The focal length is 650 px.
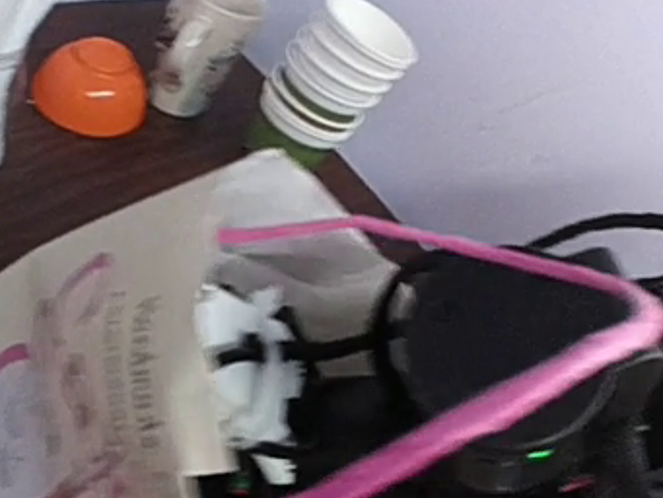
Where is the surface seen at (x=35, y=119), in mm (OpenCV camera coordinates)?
(-267, -126, 553)

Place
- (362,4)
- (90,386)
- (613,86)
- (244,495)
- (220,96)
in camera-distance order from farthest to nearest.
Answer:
(220,96) → (613,86) → (362,4) → (244,495) → (90,386)

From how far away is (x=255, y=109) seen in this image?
0.752m

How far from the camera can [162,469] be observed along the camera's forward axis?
0.499ft

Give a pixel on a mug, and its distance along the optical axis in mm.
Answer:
[201, 10], 570 mm

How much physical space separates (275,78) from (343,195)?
0.207 m

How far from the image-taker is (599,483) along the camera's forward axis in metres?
0.201

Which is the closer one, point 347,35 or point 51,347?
point 51,347

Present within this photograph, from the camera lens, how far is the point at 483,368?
0.524 ft

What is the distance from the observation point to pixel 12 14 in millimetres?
384

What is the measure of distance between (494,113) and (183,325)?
2.050 feet

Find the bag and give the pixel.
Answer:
[16, 497]

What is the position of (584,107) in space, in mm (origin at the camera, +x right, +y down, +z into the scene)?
(271, -155, 661)

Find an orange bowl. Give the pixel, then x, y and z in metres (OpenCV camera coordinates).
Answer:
[90,84], at (-0.216, -0.155, 0.560)

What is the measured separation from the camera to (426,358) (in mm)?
165

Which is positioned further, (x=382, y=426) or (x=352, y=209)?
(x=352, y=209)

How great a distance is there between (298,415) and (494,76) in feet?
1.921

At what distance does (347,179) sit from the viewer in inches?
30.04

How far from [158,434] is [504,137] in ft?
2.108

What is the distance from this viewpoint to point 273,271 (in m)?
0.224
